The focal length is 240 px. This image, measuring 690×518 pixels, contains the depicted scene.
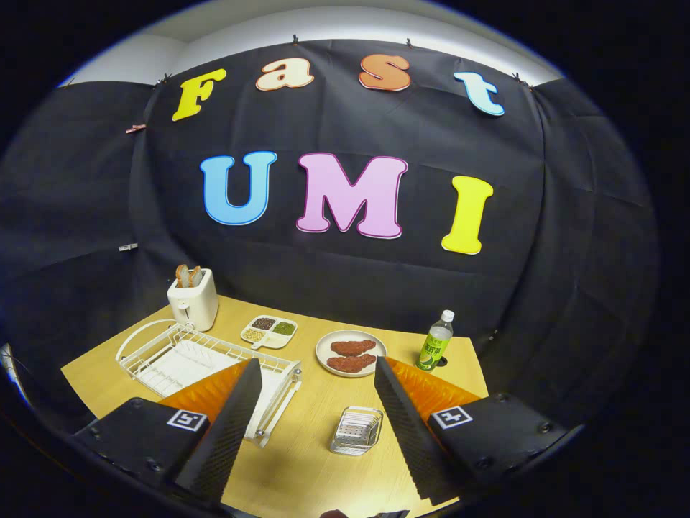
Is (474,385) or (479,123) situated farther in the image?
(479,123)

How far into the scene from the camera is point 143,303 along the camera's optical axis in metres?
0.831

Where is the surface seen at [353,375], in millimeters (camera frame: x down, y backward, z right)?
(316, -499, 26)

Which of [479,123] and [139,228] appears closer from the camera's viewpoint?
[479,123]

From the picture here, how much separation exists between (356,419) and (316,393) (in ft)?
0.478

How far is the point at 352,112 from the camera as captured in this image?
63.7cm

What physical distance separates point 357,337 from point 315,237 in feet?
1.292

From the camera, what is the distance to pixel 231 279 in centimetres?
87.1

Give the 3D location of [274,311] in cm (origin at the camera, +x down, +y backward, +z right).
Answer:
(21.2, -78.9, -24.9)

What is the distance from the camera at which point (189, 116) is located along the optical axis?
2.147 feet

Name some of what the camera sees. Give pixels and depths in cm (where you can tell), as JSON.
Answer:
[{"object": "table", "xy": [301, 460]}, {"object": "plate", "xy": [323, 353], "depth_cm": 58.3}, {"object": "small clear basket", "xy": [356, 430]}, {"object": "white dish rack", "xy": [172, 360], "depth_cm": 44.5}]

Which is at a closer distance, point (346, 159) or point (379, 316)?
point (346, 159)

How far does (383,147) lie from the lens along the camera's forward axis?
2.189 ft

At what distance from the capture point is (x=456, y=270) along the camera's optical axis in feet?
2.481

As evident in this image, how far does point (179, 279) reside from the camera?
23.47 inches

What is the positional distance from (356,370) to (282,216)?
0.589 meters

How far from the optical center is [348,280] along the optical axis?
80.7cm

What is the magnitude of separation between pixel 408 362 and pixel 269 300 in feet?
1.898
